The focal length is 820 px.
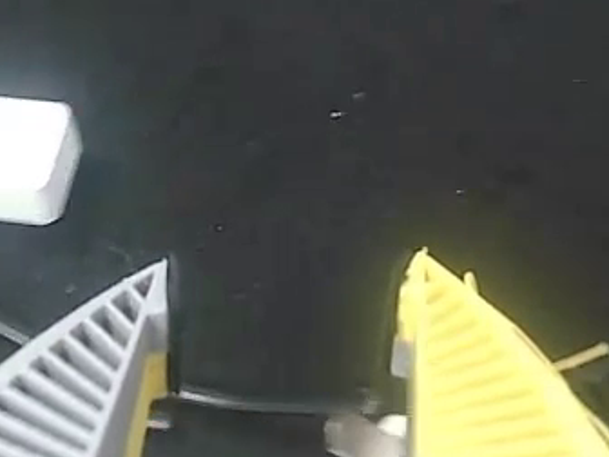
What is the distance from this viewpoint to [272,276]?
230 mm

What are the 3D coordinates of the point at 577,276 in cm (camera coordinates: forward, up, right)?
(24.1, -1.3, 7.7)

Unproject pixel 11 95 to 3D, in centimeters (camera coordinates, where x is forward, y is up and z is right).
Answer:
(24.8, 4.1, -9.0)

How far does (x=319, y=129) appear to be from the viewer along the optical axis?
0.26 meters

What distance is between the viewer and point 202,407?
0.693 ft

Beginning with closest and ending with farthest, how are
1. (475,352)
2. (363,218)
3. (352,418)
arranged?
(475,352)
(352,418)
(363,218)

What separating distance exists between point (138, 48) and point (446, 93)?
102 millimetres

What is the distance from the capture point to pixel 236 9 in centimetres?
27.7

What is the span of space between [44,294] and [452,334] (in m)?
0.14

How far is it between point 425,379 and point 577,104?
200mm

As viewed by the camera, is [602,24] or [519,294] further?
[602,24]

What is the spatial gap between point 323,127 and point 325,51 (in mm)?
32

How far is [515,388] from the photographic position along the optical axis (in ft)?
0.31

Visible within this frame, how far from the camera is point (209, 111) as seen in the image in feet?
0.83

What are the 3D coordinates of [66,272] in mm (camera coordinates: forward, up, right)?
(223, -12, -65)

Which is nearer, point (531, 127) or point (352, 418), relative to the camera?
point (352, 418)

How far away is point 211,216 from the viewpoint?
0.24 meters

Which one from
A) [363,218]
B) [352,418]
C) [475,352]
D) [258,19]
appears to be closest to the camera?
[475,352]

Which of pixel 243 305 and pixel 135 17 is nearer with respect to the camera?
pixel 243 305

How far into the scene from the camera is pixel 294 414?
8.42 inches

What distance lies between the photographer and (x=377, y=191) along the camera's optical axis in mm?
248

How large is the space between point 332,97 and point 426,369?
17.5 cm

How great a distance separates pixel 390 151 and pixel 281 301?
61mm
